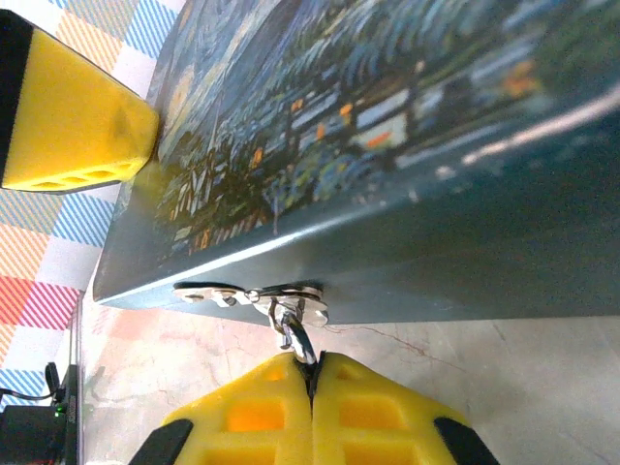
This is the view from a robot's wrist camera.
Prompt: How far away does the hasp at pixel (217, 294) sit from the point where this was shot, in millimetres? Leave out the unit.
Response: 85

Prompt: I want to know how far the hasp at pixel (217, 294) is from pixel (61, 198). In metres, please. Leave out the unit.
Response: 0.684

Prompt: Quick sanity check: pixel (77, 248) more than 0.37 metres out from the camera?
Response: Yes.

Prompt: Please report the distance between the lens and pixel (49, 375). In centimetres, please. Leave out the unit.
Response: 50.0

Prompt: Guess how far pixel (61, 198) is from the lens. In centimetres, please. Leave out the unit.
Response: 64.0

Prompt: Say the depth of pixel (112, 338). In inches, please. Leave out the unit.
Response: 15.9

